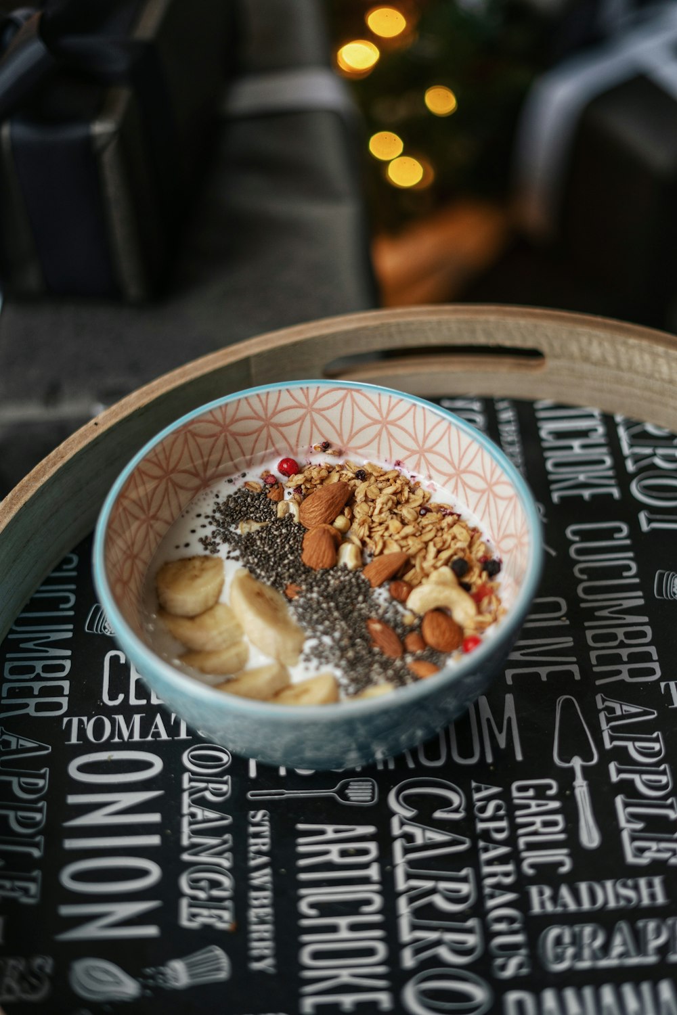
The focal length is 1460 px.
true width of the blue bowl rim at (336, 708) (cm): 13.9
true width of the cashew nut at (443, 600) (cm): 1.3
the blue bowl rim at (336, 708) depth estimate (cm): 44.7
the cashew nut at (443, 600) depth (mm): 500
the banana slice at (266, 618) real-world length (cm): 3.6
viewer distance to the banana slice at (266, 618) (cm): 49.1
